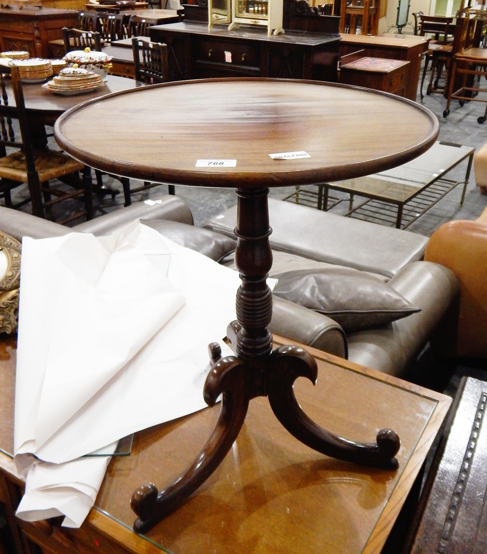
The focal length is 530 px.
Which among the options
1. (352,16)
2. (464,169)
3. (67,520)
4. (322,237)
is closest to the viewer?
(67,520)

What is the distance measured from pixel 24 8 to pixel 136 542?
6831 mm

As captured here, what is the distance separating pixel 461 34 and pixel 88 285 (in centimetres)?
573

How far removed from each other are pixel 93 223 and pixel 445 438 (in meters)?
1.29

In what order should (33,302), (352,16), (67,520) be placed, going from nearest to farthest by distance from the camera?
(67,520), (33,302), (352,16)

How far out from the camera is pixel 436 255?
1.68 meters

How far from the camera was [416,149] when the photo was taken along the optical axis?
0.68 meters

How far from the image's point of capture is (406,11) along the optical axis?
29.3 ft

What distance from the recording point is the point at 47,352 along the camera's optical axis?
97 centimetres

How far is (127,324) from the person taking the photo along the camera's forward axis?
1.01 m

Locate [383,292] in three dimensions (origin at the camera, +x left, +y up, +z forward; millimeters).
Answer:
(-348, -37, 1312)

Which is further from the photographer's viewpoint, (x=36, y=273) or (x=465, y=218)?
(x=465, y=218)

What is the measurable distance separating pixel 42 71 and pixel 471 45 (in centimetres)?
484

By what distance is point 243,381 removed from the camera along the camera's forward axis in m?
0.86

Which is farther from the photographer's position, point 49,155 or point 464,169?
point 464,169

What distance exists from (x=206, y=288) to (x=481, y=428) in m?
0.64

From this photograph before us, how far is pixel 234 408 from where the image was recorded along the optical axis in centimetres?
86

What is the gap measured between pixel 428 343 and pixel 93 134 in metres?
1.62

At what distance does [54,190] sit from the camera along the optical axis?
3.27 meters

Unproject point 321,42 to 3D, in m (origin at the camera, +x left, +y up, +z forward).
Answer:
(-0.57, 1.72, 3.88)

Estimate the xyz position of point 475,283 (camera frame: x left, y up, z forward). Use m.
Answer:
(-0.72, -0.02, 1.64)

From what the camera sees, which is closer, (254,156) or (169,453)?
(254,156)

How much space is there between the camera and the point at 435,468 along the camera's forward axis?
93cm
